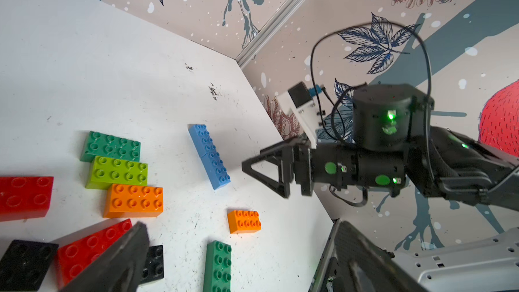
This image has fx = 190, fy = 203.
[request] Determine whether the dark green brick seen at (218, 255) lies to the right or left of the gripper in image coordinates.
[reply] Left
[request] Of the smaller black square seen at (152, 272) and the blue brick seen at (202, 141), which would the gripper's fingertips have to travel a shorter distance to reach?
[reply] The smaller black square
[request] The blue brick seen at (202, 141) is fixed. To meet it, should the orange brick seen at (135, 201) go farther from the camera or closer to the camera? Reply with one of those two words.
[reply] Farther
